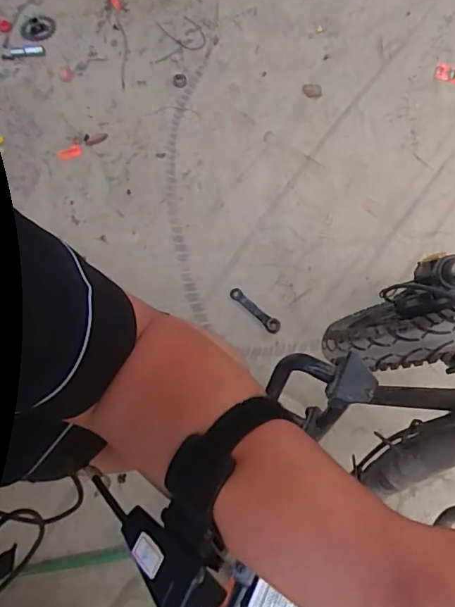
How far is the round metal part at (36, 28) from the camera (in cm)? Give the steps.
Opposite edges: (20, 28), (56, 28)
Physical span: about 8.7 cm
Span in pixels = 56 - 20 = 36 px
Focal length: about 480 px
Depth = focal length * physical span / span in pixels = 480 * 8.7 / 36 = 116.0 cm
